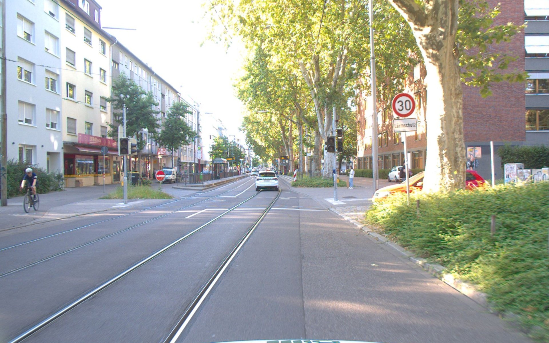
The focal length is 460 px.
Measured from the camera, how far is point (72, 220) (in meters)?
15.3

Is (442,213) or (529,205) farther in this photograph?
(442,213)

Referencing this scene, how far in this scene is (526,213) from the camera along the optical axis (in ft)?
23.9

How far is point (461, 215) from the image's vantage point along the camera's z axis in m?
8.40

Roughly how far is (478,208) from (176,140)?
54.6 metres

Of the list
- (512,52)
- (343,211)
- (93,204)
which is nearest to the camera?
(512,52)

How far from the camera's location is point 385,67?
33992 millimetres

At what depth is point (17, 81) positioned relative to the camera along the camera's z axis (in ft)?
101

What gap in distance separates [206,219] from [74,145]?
28.0 metres

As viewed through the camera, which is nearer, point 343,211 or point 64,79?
point 343,211

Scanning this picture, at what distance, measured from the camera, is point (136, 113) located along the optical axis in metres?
43.7

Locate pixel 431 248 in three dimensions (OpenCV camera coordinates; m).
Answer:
(2.71, 1.35, 8.20)

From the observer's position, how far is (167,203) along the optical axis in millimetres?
21872

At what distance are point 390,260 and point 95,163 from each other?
42776 millimetres

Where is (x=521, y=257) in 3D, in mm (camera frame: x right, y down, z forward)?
(3054, 1068, 5826)

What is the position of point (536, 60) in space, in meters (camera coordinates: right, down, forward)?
(22.07, -8.87, 39.53)

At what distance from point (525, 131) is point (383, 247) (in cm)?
3574

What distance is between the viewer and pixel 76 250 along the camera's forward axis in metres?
9.26

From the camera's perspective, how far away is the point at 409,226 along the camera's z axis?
32.0 feet

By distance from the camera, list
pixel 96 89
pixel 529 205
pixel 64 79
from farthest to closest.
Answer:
pixel 96 89 > pixel 64 79 > pixel 529 205

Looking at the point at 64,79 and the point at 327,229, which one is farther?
the point at 64,79

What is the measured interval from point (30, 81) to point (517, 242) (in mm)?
34975

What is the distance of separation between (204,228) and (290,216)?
11.9 ft
